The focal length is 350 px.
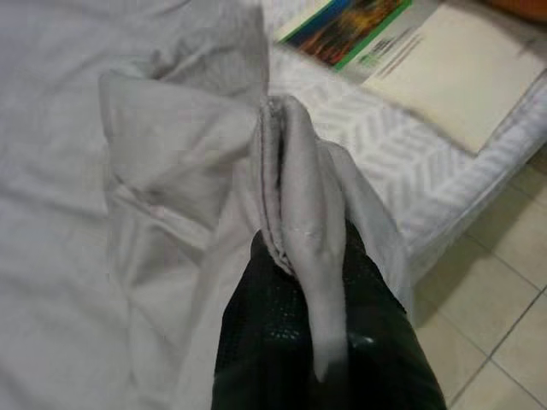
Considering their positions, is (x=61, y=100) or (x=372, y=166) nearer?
(x=372, y=166)

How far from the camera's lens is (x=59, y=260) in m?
0.248

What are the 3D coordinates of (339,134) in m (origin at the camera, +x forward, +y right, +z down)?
(0.327, 0.061, -0.067)

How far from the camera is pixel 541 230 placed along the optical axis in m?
0.799

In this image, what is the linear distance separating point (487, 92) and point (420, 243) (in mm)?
176

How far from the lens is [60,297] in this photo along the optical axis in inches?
9.22

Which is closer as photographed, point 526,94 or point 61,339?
point 61,339

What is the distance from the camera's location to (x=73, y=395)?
0.199 metres

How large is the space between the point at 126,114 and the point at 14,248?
131 mm

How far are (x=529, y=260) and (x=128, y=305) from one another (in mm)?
873

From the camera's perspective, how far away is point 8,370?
207mm

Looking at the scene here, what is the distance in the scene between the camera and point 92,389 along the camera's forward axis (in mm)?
197

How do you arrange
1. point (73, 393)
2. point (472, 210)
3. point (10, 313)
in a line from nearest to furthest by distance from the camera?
point (73, 393), point (10, 313), point (472, 210)

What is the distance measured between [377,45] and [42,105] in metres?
0.367

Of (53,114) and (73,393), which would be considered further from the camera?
(53,114)

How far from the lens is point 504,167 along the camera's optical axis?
316mm

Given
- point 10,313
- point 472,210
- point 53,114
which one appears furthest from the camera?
point 53,114

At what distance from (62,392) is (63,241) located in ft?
0.349

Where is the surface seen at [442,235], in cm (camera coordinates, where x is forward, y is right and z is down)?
(30.0, 14.7, 2.7)

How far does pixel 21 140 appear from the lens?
342mm

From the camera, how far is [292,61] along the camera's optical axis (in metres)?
0.375

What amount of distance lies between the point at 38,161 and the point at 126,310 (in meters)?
0.200

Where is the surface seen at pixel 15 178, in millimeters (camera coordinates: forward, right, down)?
(316, -242, -24)
